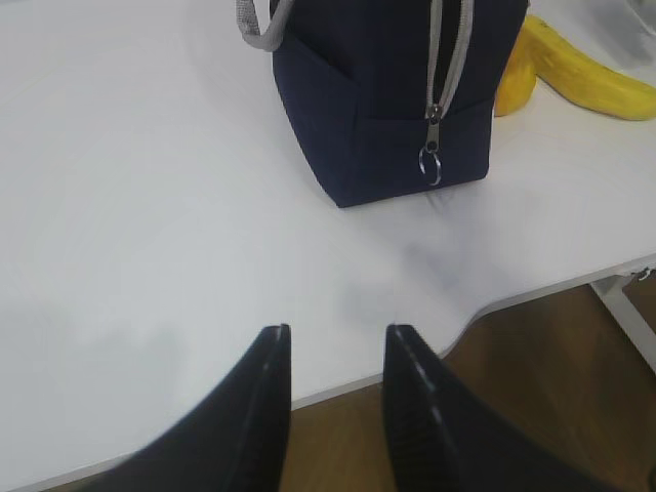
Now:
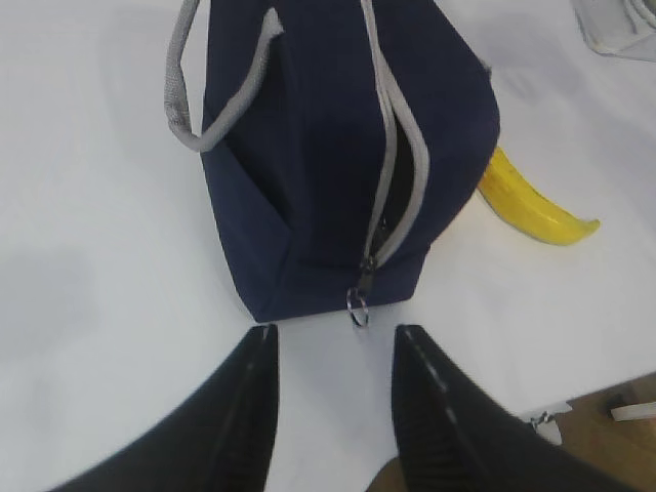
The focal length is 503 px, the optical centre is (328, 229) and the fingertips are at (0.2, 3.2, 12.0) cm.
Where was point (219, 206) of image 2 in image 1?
[293, 106]
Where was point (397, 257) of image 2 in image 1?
[461, 105]
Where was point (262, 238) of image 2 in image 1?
[333, 109]
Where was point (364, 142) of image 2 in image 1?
out of view
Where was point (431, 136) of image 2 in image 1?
out of view
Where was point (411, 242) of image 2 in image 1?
[472, 84]
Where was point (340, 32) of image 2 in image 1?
out of view
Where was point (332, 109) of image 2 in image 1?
out of view
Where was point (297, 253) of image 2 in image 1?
[365, 110]
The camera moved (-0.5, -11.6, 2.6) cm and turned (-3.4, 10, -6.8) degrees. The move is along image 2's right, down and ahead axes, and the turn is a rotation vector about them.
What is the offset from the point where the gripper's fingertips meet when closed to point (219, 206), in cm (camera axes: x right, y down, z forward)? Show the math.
Same point in image 1: (293, 106)
Lens distortion: small
Without the rotation = (293, 106) rotated by (3.4, -10, 6.8) degrees = (219, 61)
Parallax in y = 61 - 206 = -145 px
Pixels from centre = 61 - 229 = -168 px
Depth = (focal length · move down - pixels from centre · move ahead) / parallax = (503 · (-11.6) - (-168) · 2.6) / (-145) = (-5834.8 - (-436.8)) / (-145) = -5398 / (-145) = 37.2 cm
Right of the camera = (x - centre x) · depth / focal length = (219 - 328) · 37.2 / 503 = -8.1 cm
Down from the camera = (y - centre y) · depth / focal length = (206 - 229) · 37.2 / 503 = -1.7 cm
From the fingertips = (right, down, depth) - fingertips = (-8.1, -1.7, 37.2) - (0.2, 3.2, 12.0) = (-8.3, -4.9, 25.2) cm
Is that point where the fingertips would close? no
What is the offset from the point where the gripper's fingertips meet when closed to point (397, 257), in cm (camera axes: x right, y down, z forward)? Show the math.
Same point in image 1: (461, 105)
Lens distortion: small
Without the rotation = (461, 105) rotated by (3.4, -10, 6.8) degrees = (387, 89)
Parallax in y = 89 - 257 = -168 px
Pixels from centre = 89 - 229 = -140 px
Depth = (focal length · move down - pixels from centre · move ahead) / parallax = (503 · (-11.6) - (-140) · 2.6) / (-168) = (-5834.8 - (-364)) / (-168) = -5470.8 / (-168) = 32.6 cm
Right of the camera = (x - centre x) · depth / focal length = (397 - 328) · 32.6 / 503 = 4.5 cm
Down from the camera = (y - centre y) · depth / focal length = (257 - 229) · 32.6 / 503 = 1.8 cm
From the fingertips = (right, down, depth) - fingertips = (4.5, 1.8, 32.6) - (0.2, 3.2, 12.0) = (4.3, -1.4, 20.6) cm
Is that point where the fingertips would close? no
